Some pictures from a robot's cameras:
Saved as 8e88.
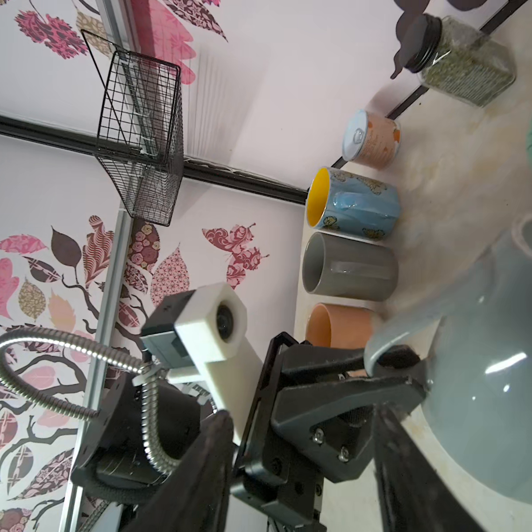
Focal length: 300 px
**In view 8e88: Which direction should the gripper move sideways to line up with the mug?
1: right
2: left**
1: right

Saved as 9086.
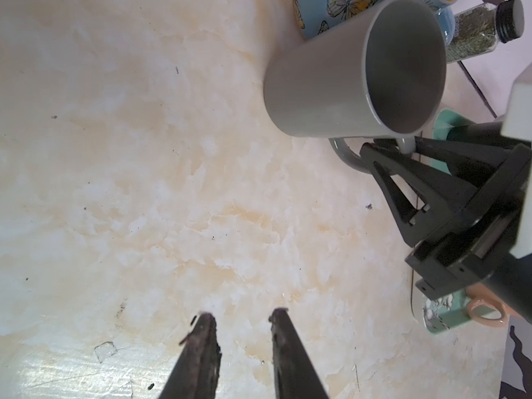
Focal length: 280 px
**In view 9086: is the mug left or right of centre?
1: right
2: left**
1: right

